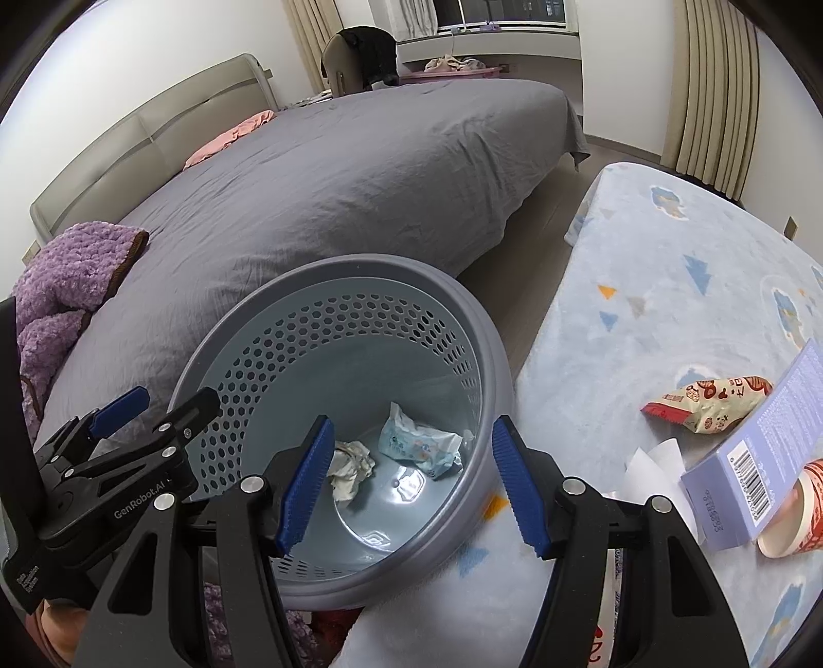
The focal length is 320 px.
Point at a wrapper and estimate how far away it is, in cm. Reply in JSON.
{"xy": [419, 447], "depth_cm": 38.2}
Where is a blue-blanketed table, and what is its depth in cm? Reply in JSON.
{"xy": [668, 267], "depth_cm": 20.8}
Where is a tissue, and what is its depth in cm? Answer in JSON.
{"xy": [353, 469], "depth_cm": 36.9}
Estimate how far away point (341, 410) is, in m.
0.39
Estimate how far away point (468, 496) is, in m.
0.13
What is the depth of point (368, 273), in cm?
25.8
